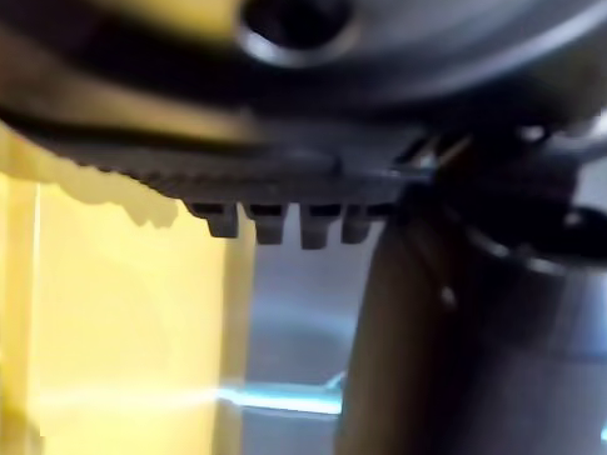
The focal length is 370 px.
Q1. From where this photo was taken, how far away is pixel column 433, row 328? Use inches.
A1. 2.1in

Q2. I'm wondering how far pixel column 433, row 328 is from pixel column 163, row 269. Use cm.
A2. 18.3cm

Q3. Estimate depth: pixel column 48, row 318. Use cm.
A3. 11.9cm

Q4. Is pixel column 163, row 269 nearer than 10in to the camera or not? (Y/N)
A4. Y

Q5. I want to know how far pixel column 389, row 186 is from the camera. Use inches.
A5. 2.6in

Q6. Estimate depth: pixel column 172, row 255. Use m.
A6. 0.221m

